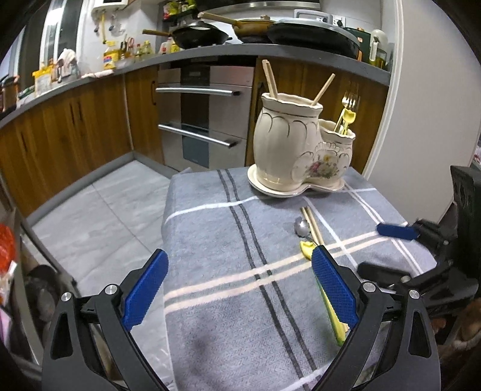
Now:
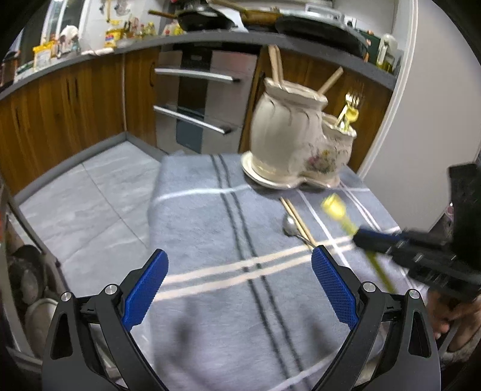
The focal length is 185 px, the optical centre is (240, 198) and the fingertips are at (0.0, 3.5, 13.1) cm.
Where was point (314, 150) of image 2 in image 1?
[315, 157]
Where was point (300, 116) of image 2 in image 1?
[297, 126]
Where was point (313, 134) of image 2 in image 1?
[312, 142]
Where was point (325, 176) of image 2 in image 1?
[329, 181]
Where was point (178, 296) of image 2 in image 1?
[194, 305]
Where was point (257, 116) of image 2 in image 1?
[256, 129]
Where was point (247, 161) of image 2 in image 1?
[252, 174]
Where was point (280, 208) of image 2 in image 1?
[287, 216]
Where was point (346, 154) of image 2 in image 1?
[347, 157]
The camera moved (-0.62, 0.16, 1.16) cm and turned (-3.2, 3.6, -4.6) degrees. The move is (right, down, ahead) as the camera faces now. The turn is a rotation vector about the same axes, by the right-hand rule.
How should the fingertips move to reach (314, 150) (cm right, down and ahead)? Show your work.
Same point in image 1: (315, 157)
Lens distortion: small
Corrected for the turn = (315, 157) rotated by (3.2, -3.6, 4.6) degrees = (306, 153)
Disparity in x = 306 − 314 = -8 px, too small to triangulate
Estimated depth ≈ 23.6 cm
Right of the camera ≈ 10.1 cm
Down from the camera ≈ -6.7 cm
Offset = (right, down, depth) − fingertips = (10.1, -6.7, 23.6) − (0.0, 3.5, 13.1) = (10.1, -10.2, 10.5) cm
Would the fingertips close on that exact spot? no
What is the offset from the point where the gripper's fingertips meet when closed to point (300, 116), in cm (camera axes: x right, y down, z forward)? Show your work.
Same point in image 1: (297, 126)
Lens distortion: too large to triangulate
Estimated depth ≈ 19.7 cm
Right of the camera ≈ 7.1 cm
Down from the camera ≈ -9.8 cm
Offset = (right, down, depth) − fingertips = (7.1, -9.8, 19.7) − (0.0, 3.5, 13.1) = (7.1, -13.3, 6.6) cm
Would the fingertips close on that exact spot? no
